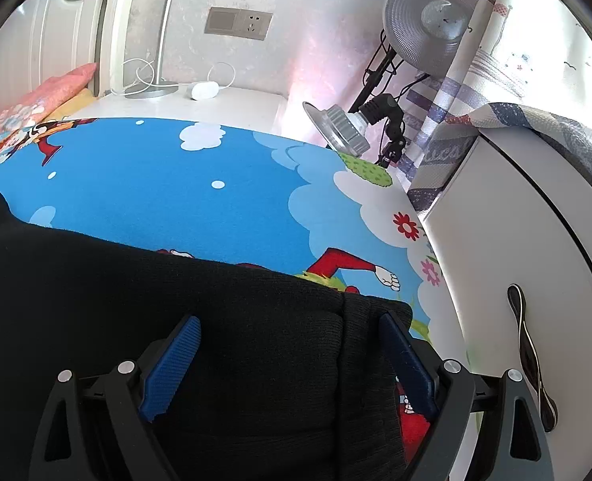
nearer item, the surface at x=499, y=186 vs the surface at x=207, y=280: surface at x=207, y=280
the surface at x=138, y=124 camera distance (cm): 26
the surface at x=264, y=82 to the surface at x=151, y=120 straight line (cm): 43
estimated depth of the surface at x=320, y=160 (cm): 30
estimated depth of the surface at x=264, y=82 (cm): 59
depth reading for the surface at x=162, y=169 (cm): 21
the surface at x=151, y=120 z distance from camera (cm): 28
